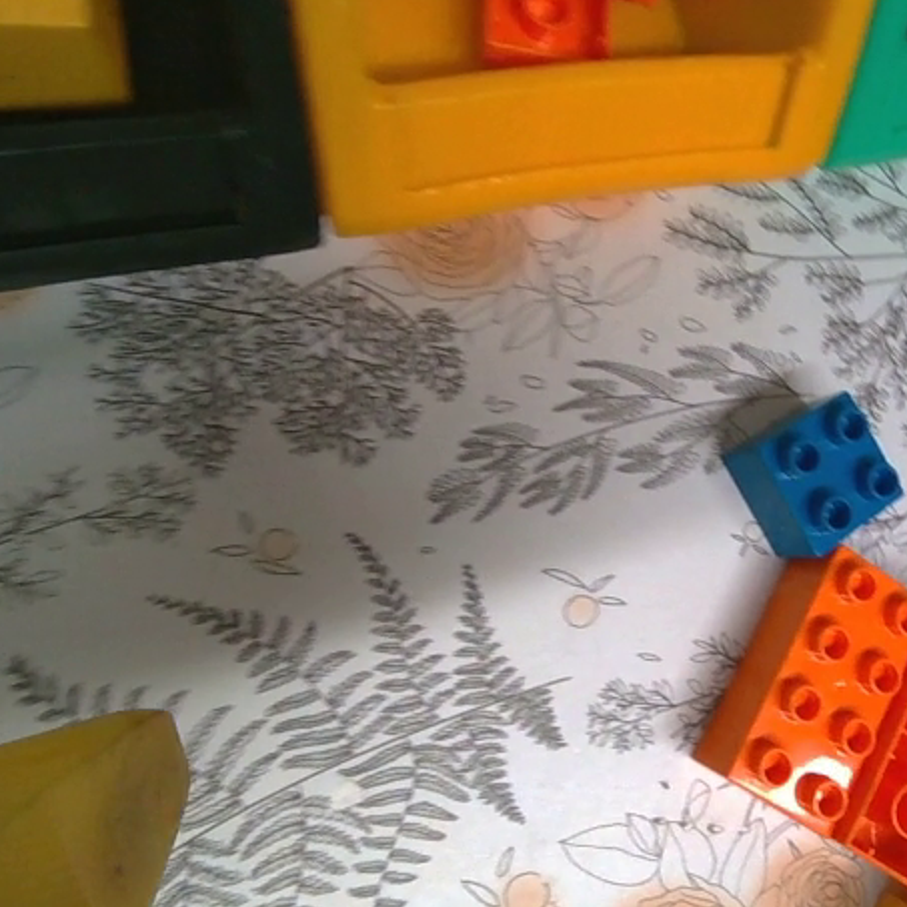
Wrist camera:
(1) Is the gripper pointing at the orange-yellow bin near (569, 145) tightly enough, meaning within 40mm? Return a boolean.
Solution: False
(2) Please estimate the fingertips' distance from the small blue brick near (813, 473). Roughly is fine.
Solution: Roughly 117mm.
(3) How far should the end effector advance along its axis to be level with the black bin near (89, 183)? Roughly is fine.
Solution: Roughly 75mm.
(4) How far must the fingertips go to be at the red-orange brick near (865, 701)? Roughly is fine.
Solution: Roughly 124mm.
(5) In the image from the wrist camera, what shift lines the gripper up on the black bin near (89, 183)? Roughly is fine.
Solution: Left: 85mm; up: 56mm.
(6) what's the forward distance to the orange-yellow bin near (569, 145) from the fingertips along the tool axis
Roughly is fine.
Solution: Roughly 109mm.
